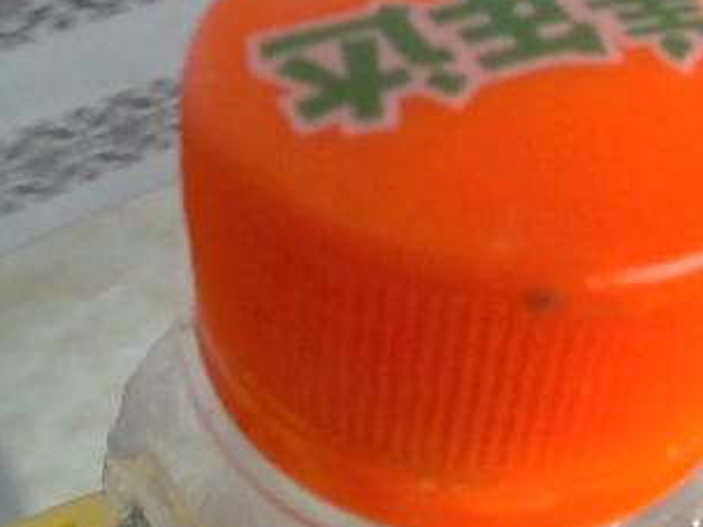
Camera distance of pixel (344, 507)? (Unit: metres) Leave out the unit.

0.066

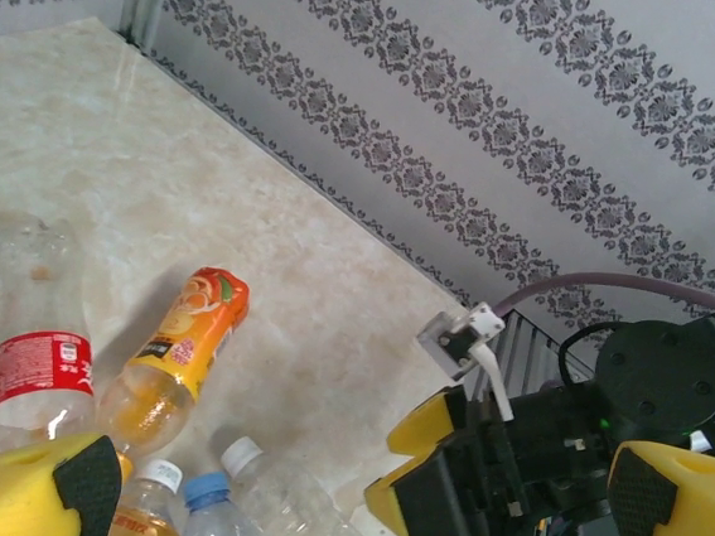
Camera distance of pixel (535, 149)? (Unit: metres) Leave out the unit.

0.646

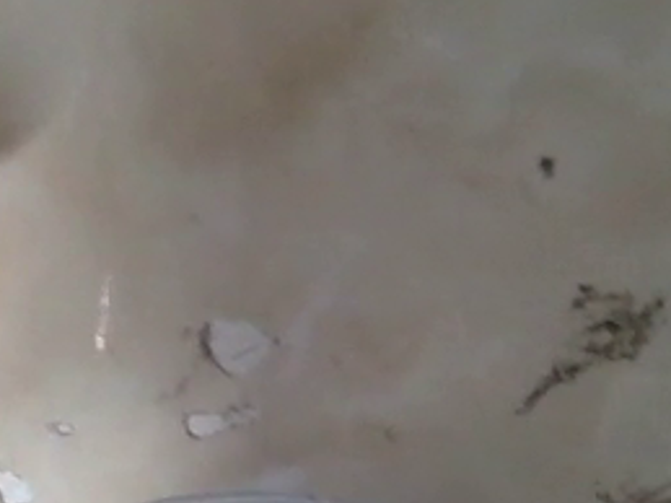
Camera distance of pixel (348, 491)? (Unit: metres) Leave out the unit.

0.104

